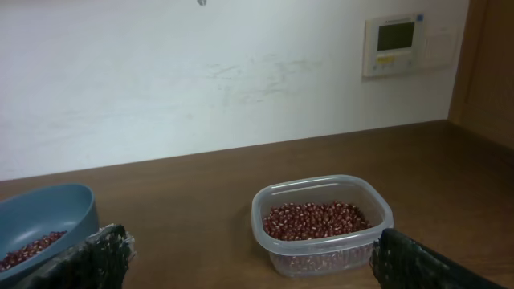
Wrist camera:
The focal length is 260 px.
How much is the width of the bowl at <320, 256>? Reply in plain English.
I'd put it at 15.7 cm.
